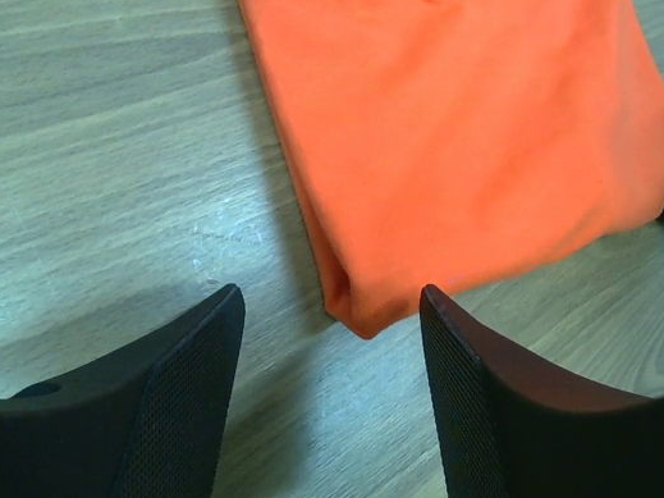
From the viewpoint of this shot, is pixel (598, 393) under 4.8 centimeters away?
no
Work out how far pixel (540, 323) is from the camera's viewpoint. Report lengths in cm. No need to be exact.
22 centimeters
Please determine how far apart pixel (546, 50) and pixel (124, 138) are. Report lengths in cm. No need to be exact.
18 centimeters
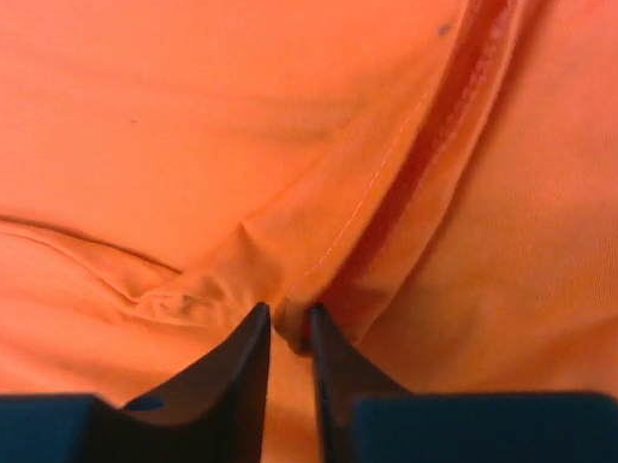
From the viewpoint of this shot, is pixel (158, 63) under 23 centimeters away?
yes
Work out how far pixel (150, 243) is from the camera's viewpoint. Report lengths in cm. No need to be exact.
19 centimeters
Please determine how far apart pixel (158, 63) and pixel (31, 328) are. Report lengths in cm. No need to be exact.
15 centimeters
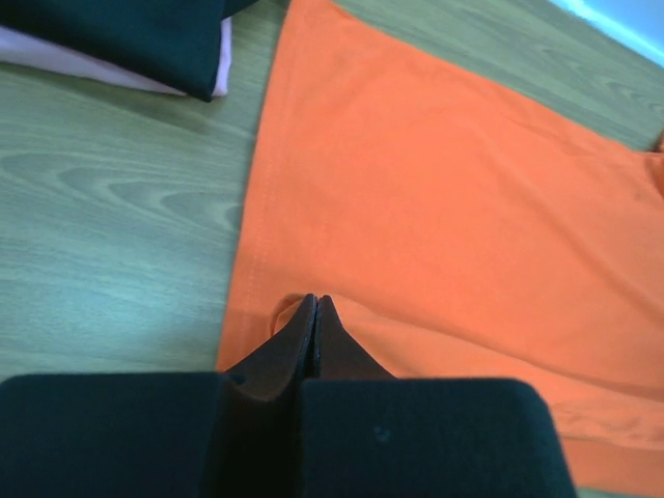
From the viewpoint of this shot, is pixel (417, 283) under 70 centimeters away?
yes
Work out how far pixel (53, 178) is from the camera's viewpoint. Report lengths in cm. No need to be exact.
21 centimeters
Please determine how far apart pixel (470, 93) and pixel (417, 283) are. Report lengths in cm. No need to be exact.
17 centimeters
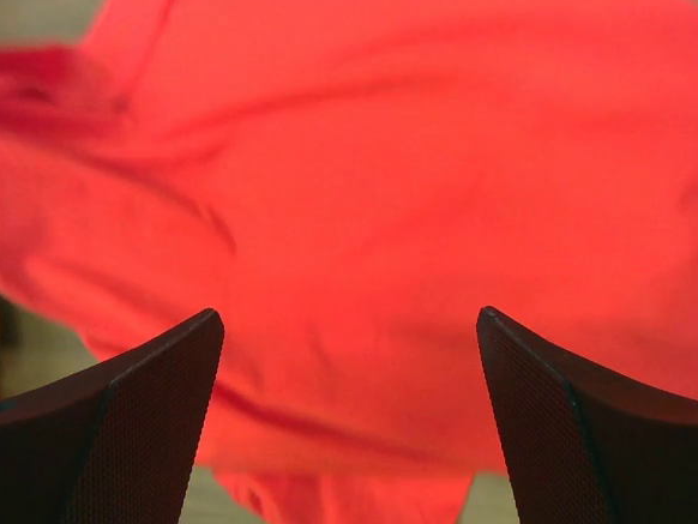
From the viewpoint of this shot, is pixel (467, 345) under 40 centimeters away?
yes
Work out how far pixel (181, 362) is from the camera's viewpoint. Report lengths in cm. No need to be exact.
12 centimeters
Please determine how far apart pixel (170, 281) and pixel (205, 295) are. Report lengths in cm. No need to be exact.
3 centimeters
